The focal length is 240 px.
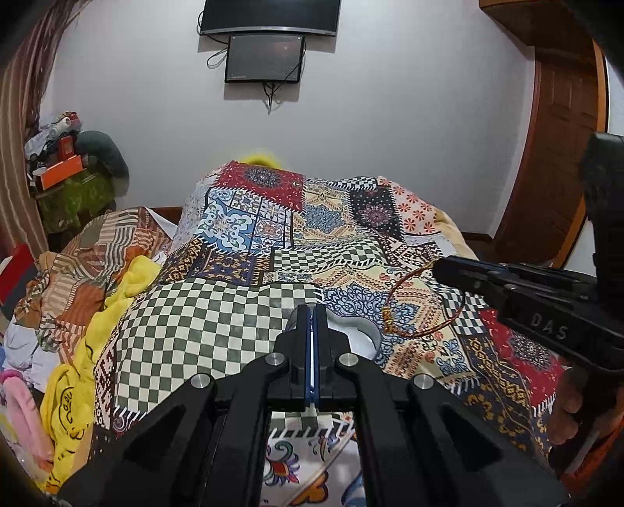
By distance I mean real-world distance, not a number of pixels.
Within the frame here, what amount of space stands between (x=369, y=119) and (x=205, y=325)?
138.4 cm

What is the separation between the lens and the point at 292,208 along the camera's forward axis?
0.607m

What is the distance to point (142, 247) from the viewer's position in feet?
2.253

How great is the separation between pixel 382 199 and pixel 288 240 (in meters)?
0.362

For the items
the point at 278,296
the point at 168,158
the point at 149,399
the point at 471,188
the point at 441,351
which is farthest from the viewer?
the point at 471,188

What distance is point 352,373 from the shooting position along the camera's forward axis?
71 mm

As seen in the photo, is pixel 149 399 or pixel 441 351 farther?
pixel 441 351

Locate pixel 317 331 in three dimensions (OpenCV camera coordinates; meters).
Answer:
(0.002, 0.033, 0.096)

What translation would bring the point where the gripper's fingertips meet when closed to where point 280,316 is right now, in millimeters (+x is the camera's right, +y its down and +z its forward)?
(-37, 41, 142)

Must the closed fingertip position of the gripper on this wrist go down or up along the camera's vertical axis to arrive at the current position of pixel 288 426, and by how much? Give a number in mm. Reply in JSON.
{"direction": "down", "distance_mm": 122}

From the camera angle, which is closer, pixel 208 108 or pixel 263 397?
pixel 263 397

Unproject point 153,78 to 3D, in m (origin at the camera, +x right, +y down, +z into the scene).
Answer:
(-0.909, -0.991, 0.864)

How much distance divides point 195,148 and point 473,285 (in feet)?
4.753

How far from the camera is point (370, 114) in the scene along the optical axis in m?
1.210

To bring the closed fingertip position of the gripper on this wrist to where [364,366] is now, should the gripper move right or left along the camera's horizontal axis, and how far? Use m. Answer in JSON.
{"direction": "right", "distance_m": 0.018}

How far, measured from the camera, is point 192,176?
126.8 cm

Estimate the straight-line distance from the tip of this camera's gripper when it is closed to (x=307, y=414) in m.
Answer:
0.130

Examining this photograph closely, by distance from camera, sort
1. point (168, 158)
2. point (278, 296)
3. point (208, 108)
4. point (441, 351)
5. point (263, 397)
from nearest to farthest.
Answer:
point (263, 397) → point (441, 351) → point (278, 296) → point (208, 108) → point (168, 158)

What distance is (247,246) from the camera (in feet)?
1.479

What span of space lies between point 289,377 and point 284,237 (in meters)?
0.446

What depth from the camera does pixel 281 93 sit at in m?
1.086

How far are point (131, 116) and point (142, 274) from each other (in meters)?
1.262

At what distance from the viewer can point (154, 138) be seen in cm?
107.9

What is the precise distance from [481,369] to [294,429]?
0.223 m

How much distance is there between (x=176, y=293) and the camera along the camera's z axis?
262mm

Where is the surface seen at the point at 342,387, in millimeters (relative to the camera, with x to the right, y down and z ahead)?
(10, 44, 69)
